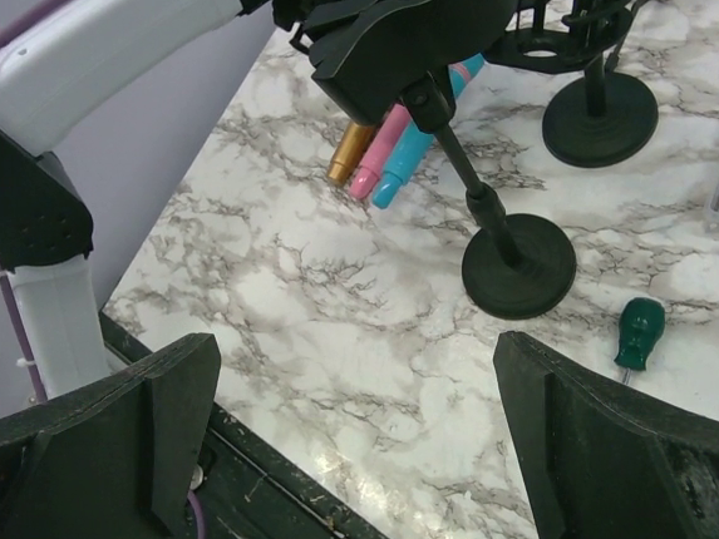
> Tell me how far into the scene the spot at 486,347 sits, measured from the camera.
471mm
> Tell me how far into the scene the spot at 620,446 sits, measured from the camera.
72mm
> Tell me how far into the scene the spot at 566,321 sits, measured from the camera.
446mm
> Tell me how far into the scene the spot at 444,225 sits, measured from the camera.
545mm
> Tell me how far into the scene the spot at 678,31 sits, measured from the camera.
502mm
